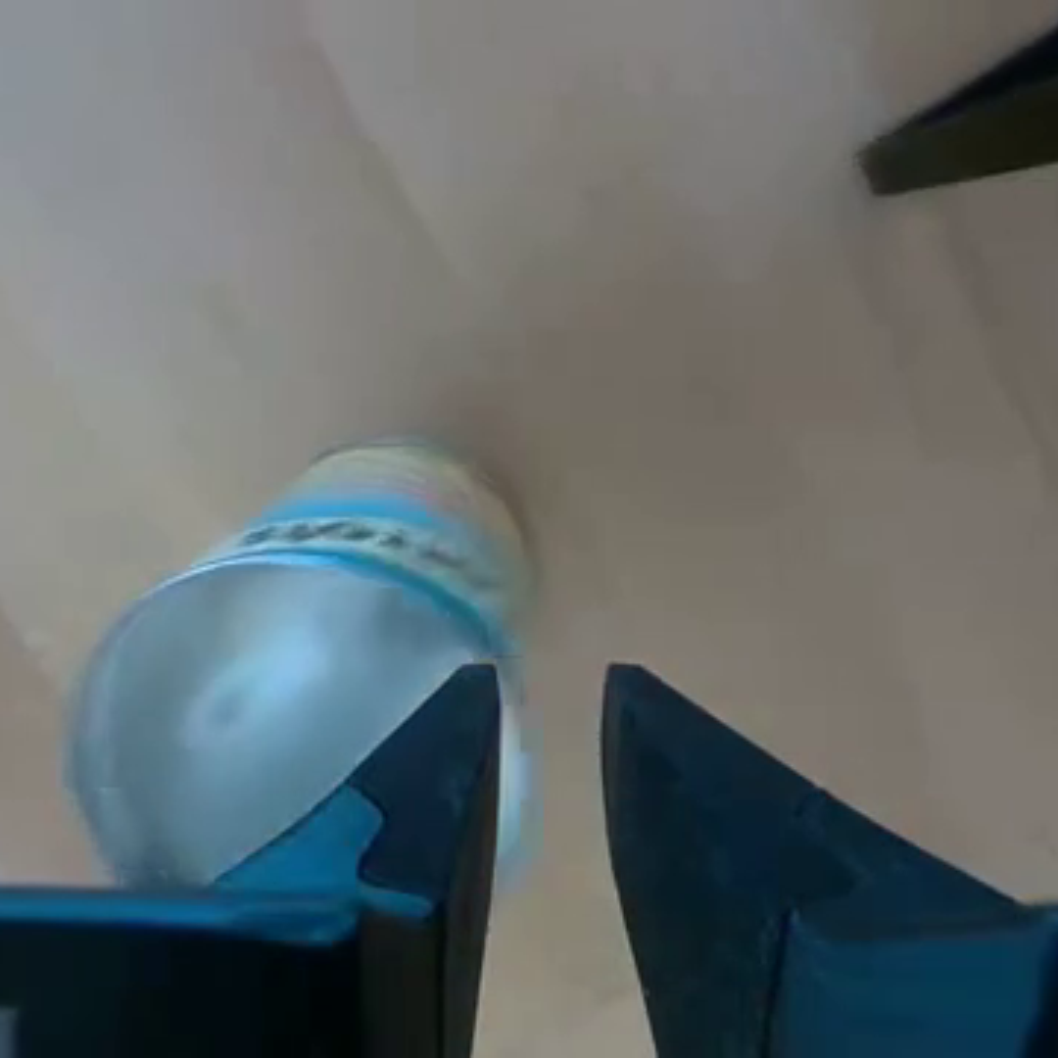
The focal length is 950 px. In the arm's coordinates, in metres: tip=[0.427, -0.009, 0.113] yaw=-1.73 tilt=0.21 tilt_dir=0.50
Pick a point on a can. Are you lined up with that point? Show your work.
Can: at (292, 692)
Going straight down, the gripper lands at: (566, 529)
Error right in the picture ≈ -0.036 m
Error up in the picture ≈ -0.007 m
Picture right, in the arm's axes = (cos(yaw), sin(yaw)) = (cos(-1.73), sin(-1.73)) = (-0.159, -0.987)
Picture up, in the arm's axes = (-sin(yaw), cos(yaw)) = (0.987, -0.159)
Move = error right × picture right + error up × picture up = -0.036 × (-0.159, -0.987) + (-0.007) × (0.987, -0.159) = (-0.001, 0.037) m
New position = tip + move = (0.427, -0.009) + (-0.001, 0.037) = (0.426, 0.028) m
Distance to move = √((-0.001)² + 0.037²) = 0.037 m
Lined up (within 0.02 m)? 0.037 ≥ 0.02, so no
